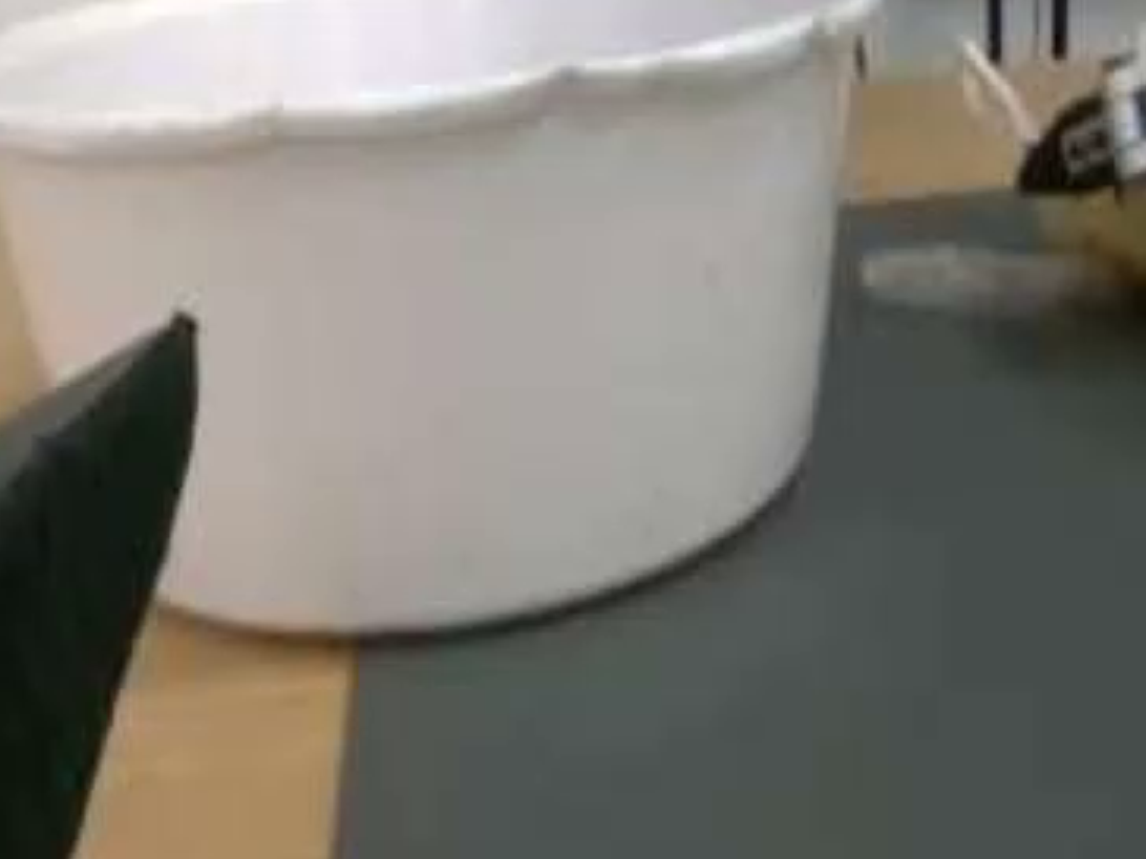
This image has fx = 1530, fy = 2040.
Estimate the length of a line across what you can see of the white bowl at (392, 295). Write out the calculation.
True size ≈ 17.7 cm
Edge pixels: (37, 335), (829, 247)
Size in the image = √((829 − 37)² + (335 − 247)²) = 797 px
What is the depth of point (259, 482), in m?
0.320
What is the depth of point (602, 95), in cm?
29.5
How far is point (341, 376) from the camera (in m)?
0.307
